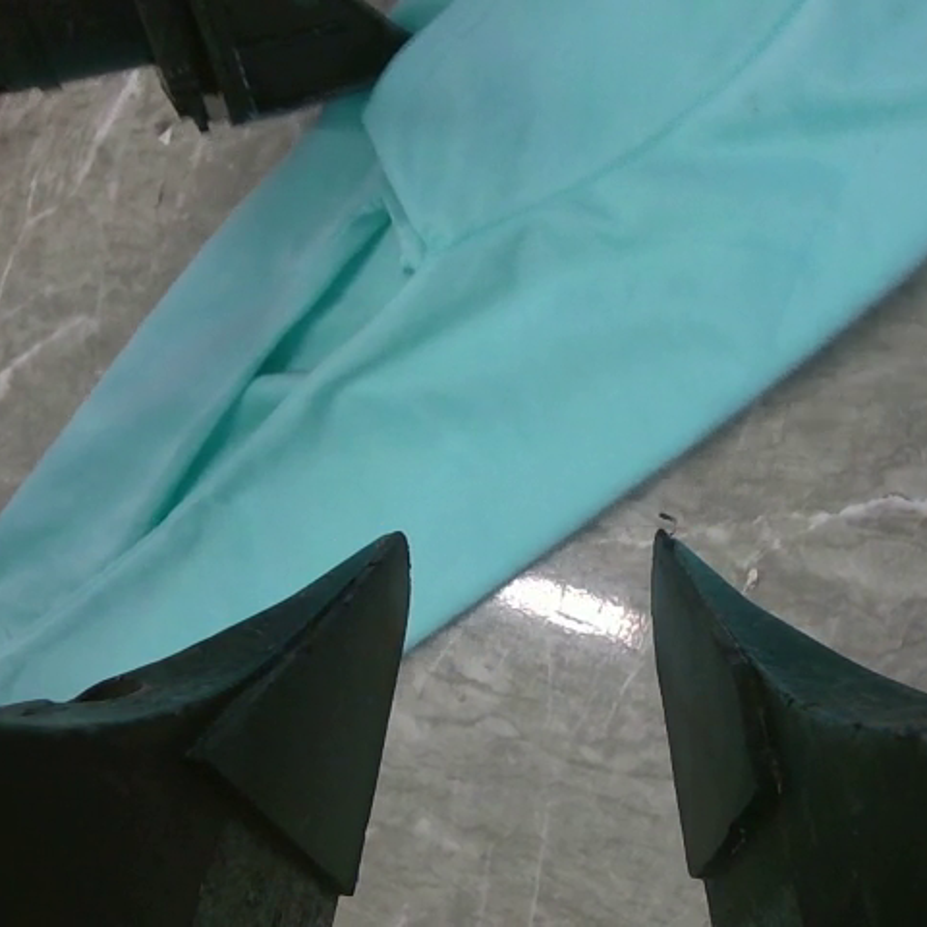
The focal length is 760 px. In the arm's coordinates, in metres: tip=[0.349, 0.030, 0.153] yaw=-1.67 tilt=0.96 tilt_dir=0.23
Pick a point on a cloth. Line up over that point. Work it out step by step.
Cloth: at (535, 259)
Going straight down, the gripper lands at: (705, 513)
Gap right in the image: about -0.059 m
Gap up in the image: about 0.095 m
Image right, in the arm's axes = (cos(yaw), sin(yaw)) = (cos(-1.67), sin(-1.67)) = (-0.099, -0.995)
Image up, in the arm's axes = (-sin(yaw), cos(yaw)) = (0.995, -0.099)
Move = gap right * image right + gap up * image up = -0.059 * (-0.099, -0.995) + 0.095 * (0.995, -0.099) = (0.100, 0.049) m
Goal = tip + move = (0.349, 0.030) + (0.100, 0.049) = (0.449, 0.079) m
Length of the move = sqrt(0.100^2 + 0.049^2) = 0.111 m
Lined up before moving (within 0.02 m)? 0.111 >= 0.02, so no
